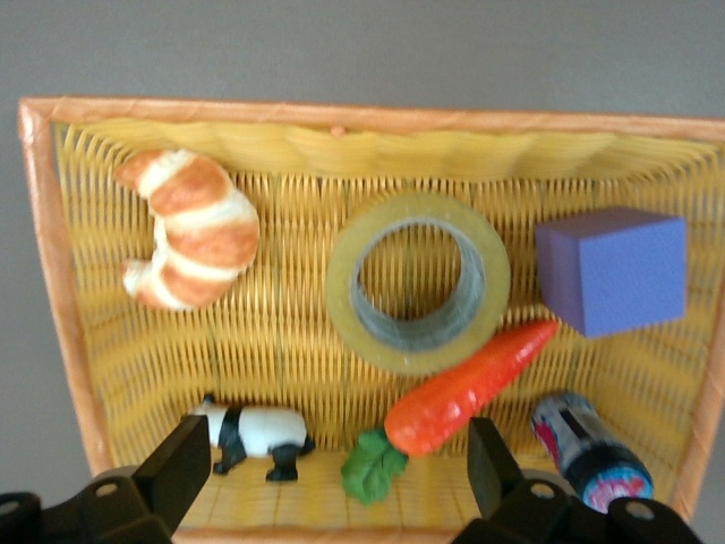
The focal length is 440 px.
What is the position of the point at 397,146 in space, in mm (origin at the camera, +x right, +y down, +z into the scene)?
(18, -74, 250)

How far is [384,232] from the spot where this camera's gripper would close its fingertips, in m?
0.126

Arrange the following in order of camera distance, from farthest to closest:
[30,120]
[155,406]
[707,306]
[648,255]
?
1. [155,406]
2. [707,306]
3. [648,255]
4. [30,120]

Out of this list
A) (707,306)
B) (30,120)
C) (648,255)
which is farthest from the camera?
(707,306)

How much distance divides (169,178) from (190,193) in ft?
0.049

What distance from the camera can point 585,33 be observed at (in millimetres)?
276

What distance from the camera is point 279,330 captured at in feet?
1.044

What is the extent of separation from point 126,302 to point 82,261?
42mm

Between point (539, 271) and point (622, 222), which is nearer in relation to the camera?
point (622, 222)

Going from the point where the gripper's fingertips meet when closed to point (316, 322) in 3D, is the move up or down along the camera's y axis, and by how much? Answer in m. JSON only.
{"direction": "up", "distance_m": 0.029}

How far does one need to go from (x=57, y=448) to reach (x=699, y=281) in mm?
475

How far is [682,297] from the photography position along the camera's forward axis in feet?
0.827

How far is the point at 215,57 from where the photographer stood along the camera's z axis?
0.895 ft

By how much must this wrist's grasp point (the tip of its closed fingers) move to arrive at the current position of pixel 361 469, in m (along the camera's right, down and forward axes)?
(0.007, 0.075, 0.148)

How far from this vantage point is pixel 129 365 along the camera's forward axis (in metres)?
0.294

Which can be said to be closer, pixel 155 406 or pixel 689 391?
pixel 689 391

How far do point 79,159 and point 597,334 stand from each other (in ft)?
1.027

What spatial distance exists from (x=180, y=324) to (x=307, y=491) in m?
0.152

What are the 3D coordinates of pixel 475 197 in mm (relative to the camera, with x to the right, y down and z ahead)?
(74, -54, 298)

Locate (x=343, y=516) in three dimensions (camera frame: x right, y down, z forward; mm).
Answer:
(-16, 169, 307)

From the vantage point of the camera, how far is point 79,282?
0.837 ft

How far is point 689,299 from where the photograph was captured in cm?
27.6

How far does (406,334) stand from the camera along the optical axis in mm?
297

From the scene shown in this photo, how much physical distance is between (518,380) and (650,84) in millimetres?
222

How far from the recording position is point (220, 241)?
25.1 centimetres

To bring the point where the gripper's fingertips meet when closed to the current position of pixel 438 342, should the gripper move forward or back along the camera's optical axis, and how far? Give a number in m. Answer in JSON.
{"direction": "forward", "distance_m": 0.114}
